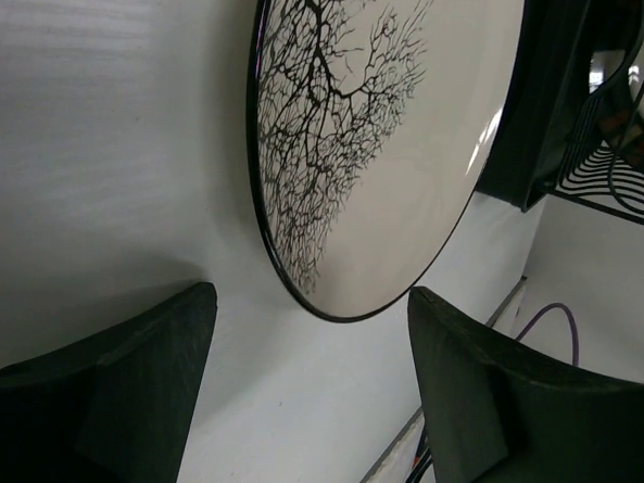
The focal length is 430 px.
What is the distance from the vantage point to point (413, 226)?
0.242 metres

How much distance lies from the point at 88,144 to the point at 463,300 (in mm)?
414

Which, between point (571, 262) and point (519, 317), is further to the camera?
point (519, 317)

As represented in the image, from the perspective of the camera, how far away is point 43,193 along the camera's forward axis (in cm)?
9.7

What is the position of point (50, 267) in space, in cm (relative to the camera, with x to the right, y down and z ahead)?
(-6.7, 0.6, 10.4)

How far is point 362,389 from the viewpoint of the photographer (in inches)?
11.98

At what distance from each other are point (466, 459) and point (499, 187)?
0.931 feet

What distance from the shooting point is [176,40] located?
10.9 centimetres

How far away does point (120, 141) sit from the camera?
0.107 meters

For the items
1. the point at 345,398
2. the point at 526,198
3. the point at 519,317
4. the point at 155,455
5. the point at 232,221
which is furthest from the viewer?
the point at 519,317

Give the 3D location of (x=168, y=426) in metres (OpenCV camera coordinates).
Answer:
(-0.039, 0.047, 0.107)

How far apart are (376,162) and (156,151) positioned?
0.110 metres

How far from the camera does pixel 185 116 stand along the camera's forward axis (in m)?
0.119

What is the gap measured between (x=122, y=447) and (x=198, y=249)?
0.224 ft

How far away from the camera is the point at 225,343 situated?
16.6cm

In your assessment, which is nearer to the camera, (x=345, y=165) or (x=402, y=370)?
(x=345, y=165)

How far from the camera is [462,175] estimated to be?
26.6 cm

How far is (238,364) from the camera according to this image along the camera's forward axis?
0.582ft

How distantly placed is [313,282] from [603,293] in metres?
0.755

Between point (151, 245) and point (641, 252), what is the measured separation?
794 millimetres

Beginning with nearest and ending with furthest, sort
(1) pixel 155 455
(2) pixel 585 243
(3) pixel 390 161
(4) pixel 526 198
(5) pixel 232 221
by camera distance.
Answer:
(1) pixel 155 455
(5) pixel 232 221
(3) pixel 390 161
(4) pixel 526 198
(2) pixel 585 243

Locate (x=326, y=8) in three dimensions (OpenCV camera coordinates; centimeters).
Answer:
(0.1, -7.5, 13.5)
